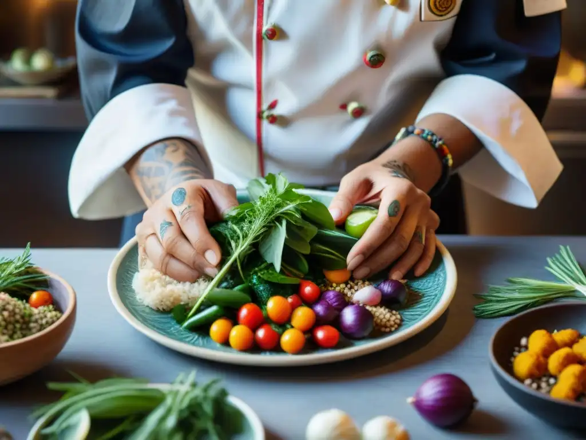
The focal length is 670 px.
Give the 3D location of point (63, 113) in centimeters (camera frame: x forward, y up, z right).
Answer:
(240, 38, -82)

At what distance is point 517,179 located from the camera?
138cm

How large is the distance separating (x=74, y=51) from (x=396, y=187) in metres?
2.02

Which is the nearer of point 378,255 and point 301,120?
point 378,255

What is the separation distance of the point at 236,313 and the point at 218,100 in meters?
0.63

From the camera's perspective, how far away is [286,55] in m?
1.30

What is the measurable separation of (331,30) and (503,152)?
16.0 inches

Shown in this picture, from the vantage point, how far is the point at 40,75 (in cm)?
243

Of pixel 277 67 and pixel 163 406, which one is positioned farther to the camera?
pixel 277 67

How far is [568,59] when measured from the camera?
102 inches

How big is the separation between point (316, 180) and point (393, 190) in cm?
37

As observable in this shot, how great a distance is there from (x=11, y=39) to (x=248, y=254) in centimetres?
211

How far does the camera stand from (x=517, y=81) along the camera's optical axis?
132 centimetres

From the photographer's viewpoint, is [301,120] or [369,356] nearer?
[369,356]

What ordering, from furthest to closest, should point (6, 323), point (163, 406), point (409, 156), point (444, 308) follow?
point (409, 156) → point (444, 308) → point (6, 323) → point (163, 406)

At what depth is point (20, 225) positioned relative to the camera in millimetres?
2748

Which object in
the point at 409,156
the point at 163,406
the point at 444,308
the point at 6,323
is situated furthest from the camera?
the point at 409,156

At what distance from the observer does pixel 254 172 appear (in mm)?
1477

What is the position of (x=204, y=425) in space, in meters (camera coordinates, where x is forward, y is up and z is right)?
(0.63, -0.19, -0.08)

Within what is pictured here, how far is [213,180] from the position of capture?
113 cm

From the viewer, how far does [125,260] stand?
43.0 inches

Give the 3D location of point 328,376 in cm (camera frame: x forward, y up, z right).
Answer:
(85, -20, 4)

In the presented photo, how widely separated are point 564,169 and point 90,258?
198 cm
